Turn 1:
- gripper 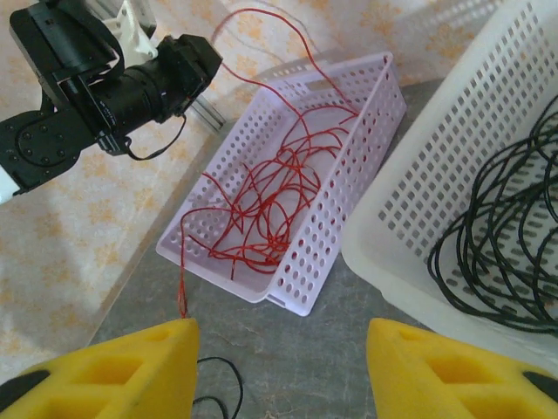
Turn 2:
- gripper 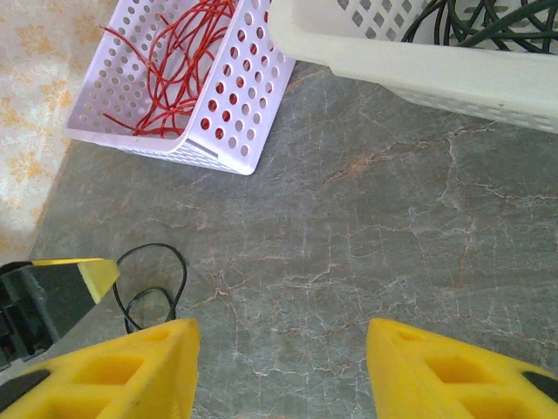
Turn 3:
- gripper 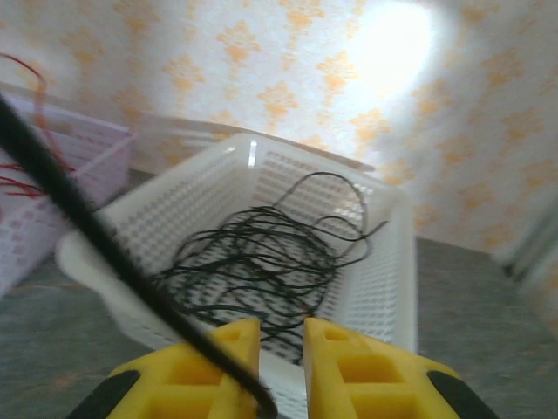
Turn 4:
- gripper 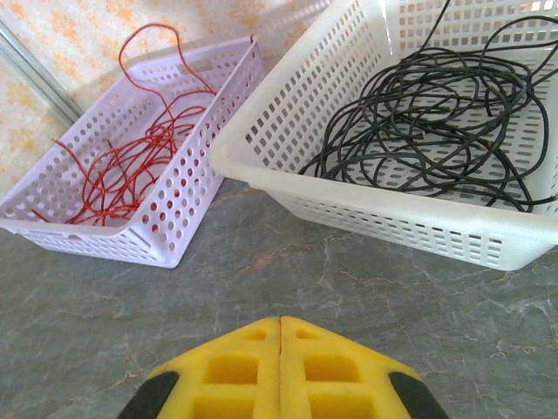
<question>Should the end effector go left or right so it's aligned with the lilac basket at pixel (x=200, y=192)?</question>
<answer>left</answer>
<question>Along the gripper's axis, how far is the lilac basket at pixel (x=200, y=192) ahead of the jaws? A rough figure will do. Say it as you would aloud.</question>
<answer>eleven inches</answer>
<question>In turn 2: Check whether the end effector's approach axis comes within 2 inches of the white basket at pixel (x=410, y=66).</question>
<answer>no</answer>
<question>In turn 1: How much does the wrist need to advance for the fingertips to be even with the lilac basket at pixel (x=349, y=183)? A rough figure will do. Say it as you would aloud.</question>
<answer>eleven inches</answer>
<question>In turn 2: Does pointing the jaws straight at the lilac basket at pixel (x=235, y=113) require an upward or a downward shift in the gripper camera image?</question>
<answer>up</answer>
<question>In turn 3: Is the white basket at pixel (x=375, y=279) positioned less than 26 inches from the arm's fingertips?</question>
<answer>yes</answer>
